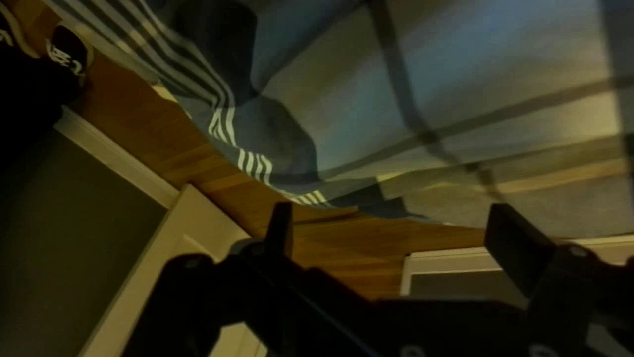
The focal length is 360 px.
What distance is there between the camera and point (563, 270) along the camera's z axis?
3.93 inches

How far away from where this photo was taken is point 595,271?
0.351ft

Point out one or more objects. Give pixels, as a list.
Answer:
- sheet [436, 89]

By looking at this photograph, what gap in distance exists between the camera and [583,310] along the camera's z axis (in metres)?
0.083

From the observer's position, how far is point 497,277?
1551 mm

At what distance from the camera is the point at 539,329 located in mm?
75

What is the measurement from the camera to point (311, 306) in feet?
0.279

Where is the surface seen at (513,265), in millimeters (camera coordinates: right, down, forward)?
(74, 33, 139)

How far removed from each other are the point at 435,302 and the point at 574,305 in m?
0.031

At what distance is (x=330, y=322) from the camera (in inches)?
3.15

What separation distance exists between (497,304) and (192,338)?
7.7 centimetres

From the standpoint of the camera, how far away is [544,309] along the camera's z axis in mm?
83

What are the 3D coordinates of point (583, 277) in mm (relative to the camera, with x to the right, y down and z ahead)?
(70, 26, 96)
